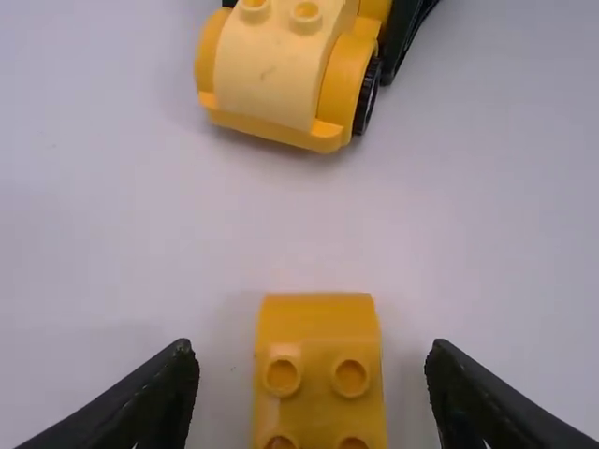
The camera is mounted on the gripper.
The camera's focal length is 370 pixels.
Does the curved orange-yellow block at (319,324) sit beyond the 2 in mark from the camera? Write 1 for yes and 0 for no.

1

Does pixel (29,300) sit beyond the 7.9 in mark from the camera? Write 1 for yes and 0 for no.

0

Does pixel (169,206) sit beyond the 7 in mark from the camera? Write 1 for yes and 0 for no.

0

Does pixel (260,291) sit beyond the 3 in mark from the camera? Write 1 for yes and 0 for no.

1

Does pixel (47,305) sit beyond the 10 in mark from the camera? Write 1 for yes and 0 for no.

0

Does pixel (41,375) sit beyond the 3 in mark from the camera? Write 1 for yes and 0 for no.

1

